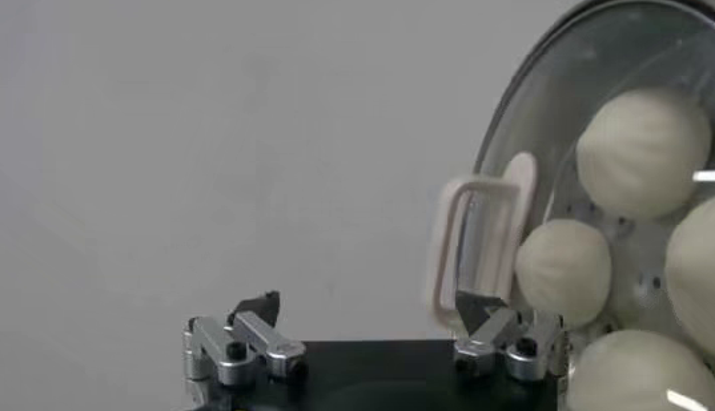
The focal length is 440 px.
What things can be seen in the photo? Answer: Gripper, clear lid, pale handle, round white buns or balls, grey surface
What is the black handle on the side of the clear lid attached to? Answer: The handle is not black; it is a pale, whitish one attached at the rim of the clear lid.
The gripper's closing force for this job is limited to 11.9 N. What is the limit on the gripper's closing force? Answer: 11.9 N
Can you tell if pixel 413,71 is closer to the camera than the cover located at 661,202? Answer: No
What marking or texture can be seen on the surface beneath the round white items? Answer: It is dotted with small dark holes or spots.
